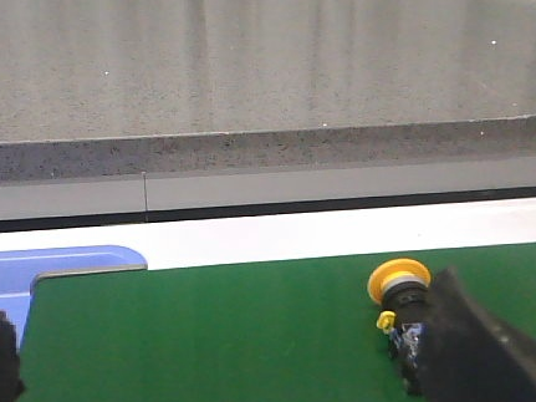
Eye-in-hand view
How far ahead along the tool axis is the green conveyor belt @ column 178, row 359 from the TCP?
A. 14.6 cm
B. 20.7 cm
Answer: B
Lateral offset, tool tip to the green conveyor belt?
A. 2.1 cm right
B. 2.1 cm left
Answer: B
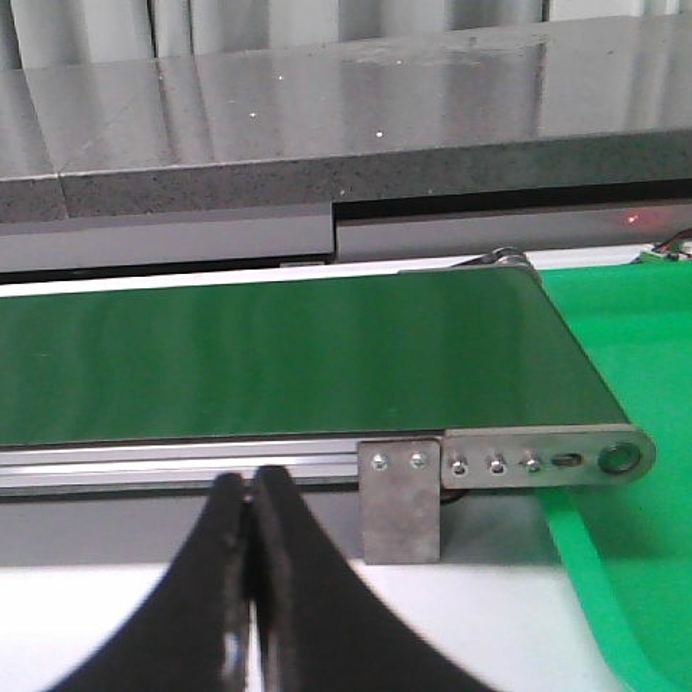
How far ahead along the tool axis is the green tray @ column 632, row 541 from the TCP?
A. 34.8 cm
B. 16.7 cm
Answer: B
Lateral offset, tool tip to the green tray @ column 632, row 541?
A. 17.2 cm right
B. 17.2 cm left
Answer: A
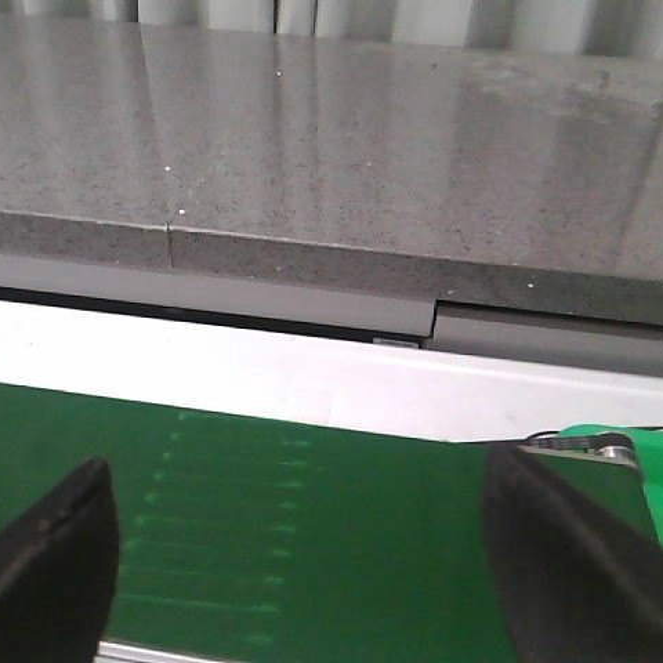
How far ahead along the tool axis is the green conveyor belt @ column 285, row 542 from the TCP?
A. 8.1 cm
B. 12.1 cm
C. 18.1 cm
Answer: C
Lateral offset, tool tip to the green conveyor belt @ column 285, row 542?
Answer: 0.6 cm left
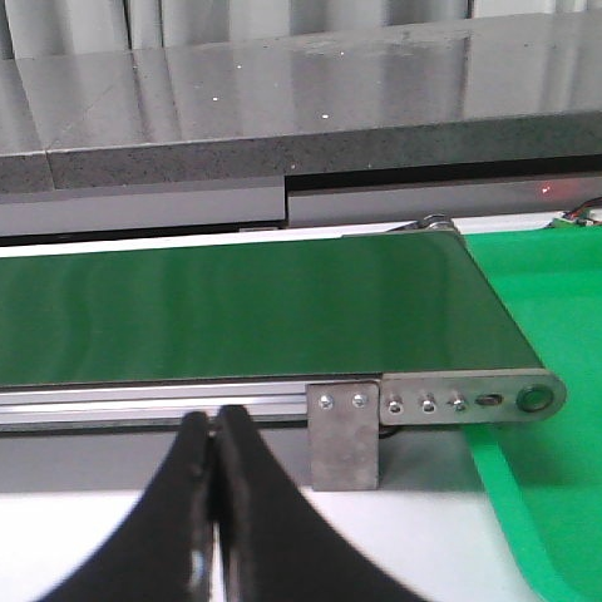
How far ahead along the tool axis is the green tray @ column 546, row 470 from the TCP?
A. 36.2 cm
B. 16.7 cm
C. 7.7 cm
Answer: B
Lateral offset, tool tip to the green tray @ column 546, row 470?
A. 17.2 cm right
B. 17.2 cm left
Answer: A
